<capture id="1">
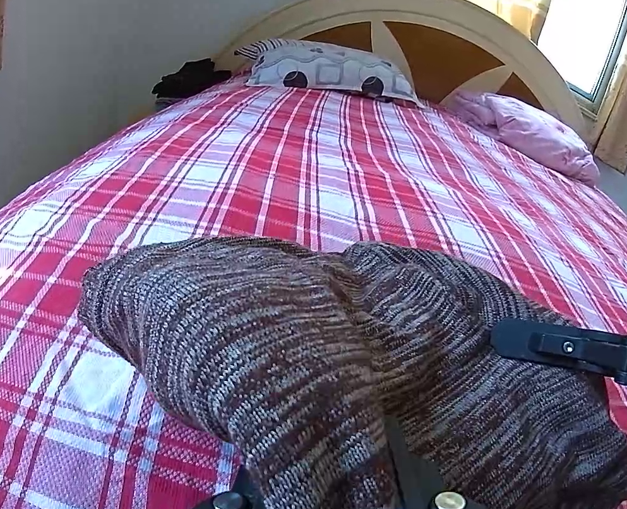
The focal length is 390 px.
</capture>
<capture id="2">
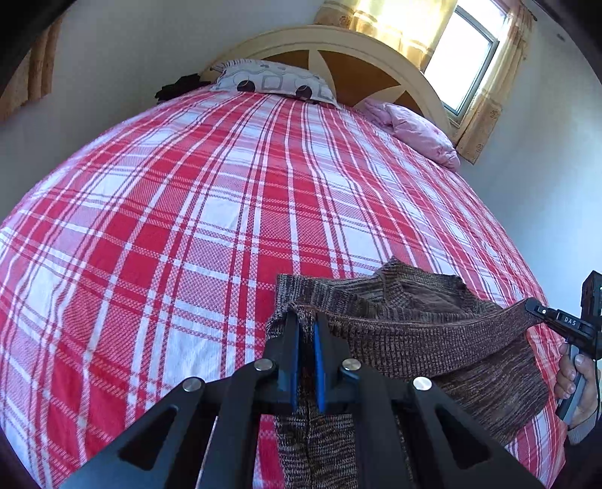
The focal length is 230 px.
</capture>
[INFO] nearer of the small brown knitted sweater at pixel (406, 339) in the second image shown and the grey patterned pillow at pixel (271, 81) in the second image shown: small brown knitted sweater
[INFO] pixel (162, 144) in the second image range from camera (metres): 0.301
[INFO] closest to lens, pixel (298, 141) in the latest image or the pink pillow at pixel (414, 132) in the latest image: pixel (298, 141) in the latest image
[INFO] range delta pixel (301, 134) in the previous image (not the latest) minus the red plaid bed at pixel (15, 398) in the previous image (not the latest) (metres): 0.538
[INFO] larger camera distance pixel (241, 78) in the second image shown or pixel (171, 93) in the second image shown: pixel (171, 93) in the second image shown
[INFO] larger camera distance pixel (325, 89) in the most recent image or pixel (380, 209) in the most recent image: pixel (325, 89) in the most recent image
